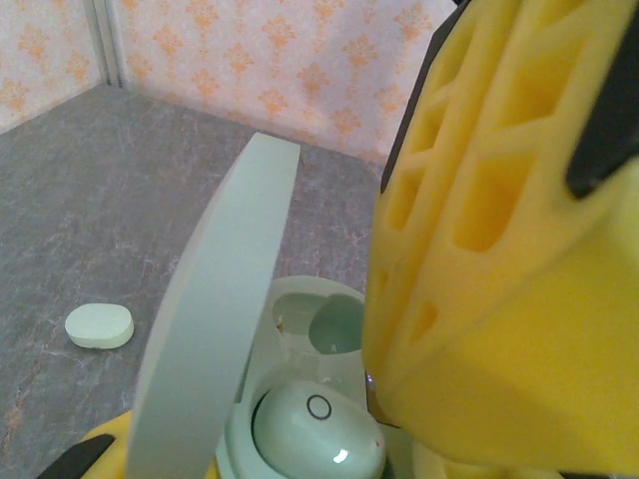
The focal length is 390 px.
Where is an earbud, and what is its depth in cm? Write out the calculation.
Pixel: (312, 433)
Edges: (254, 430), (379, 430)
Apparent size = 379 - 254 = 125 px
True size: about 2.2 cm
Depth = focal length * true size / apparent size = 390 * 2.2 / 125 = 6.9 cm
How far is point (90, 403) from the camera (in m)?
0.346
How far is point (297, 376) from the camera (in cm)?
7.4
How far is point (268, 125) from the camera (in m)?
0.781
